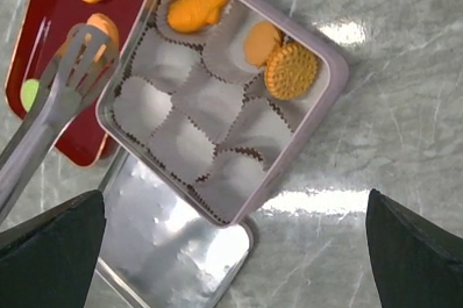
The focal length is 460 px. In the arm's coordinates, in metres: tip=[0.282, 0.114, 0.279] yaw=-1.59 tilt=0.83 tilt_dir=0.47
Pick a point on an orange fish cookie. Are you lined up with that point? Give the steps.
Orange fish cookie: pixel (197, 7)
Where the gripper would land, going straight down: (391, 121)
Gap right in the picture ≈ -0.174 m
Gap up in the picture ≈ 0.100 m
Picture right, in the arm's axes = (cos(yaw), sin(yaw)) = (cos(-1.59), sin(-1.59)) = (-0.019, -1.000)
Picture up, in the arm's axes = (-sin(yaw), cos(yaw)) = (1.000, -0.019)
Move = gap right × picture right + gap up × picture up = -0.174 × (-0.019, -1.000) + 0.100 × (1.000, -0.019) = (0.103, 0.172) m
Target = tip + move = (0.282, 0.114) + (0.103, 0.172) = (0.385, 0.286) m
Length of the move = √(0.103² + 0.172²) = 0.200 m
Lined up (within 0.02 m)? 0.200 ≥ 0.02, so no
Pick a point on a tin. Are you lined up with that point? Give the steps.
Tin: pixel (333, 85)
Where the gripper would land, going straight down: (391, 121)
Gap right in the picture ≈ -0.039 m
Gap up in the picture ≈ 0.030 m
Picture right, in the arm's axes = (cos(yaw), sin(yaw)) = (cos(-1.59), sin(-1.59)) = (-0.019, -1.000)
Picture up, in the arm's axes = (-sin(yaw), cos(yaw)) = (1.000, -0.019)
Move = gap right × picture right + gap up × picture up = -0.039 × (-0.019, -1.000) + 0.030 × (1.000, -0.019) = (0.031, 0.038) m
Target = tip + move = (0.282, 0.114) + (0.031, 0.038) = (0.313, 0.152) m
Length of the move = √(0.031² + 0.038²) = 0.049 m
Lined up (within 0.02 m)? 0.049 ≥ 0.02, so no
